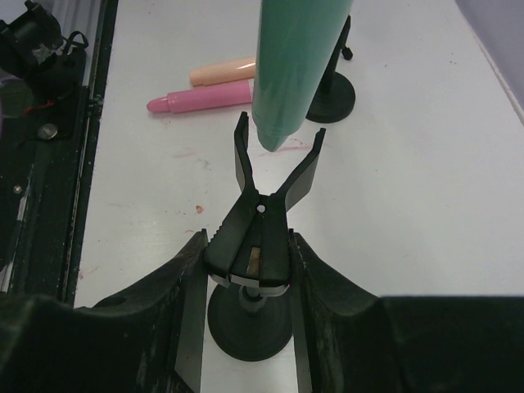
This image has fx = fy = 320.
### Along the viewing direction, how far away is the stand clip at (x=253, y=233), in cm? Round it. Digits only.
13

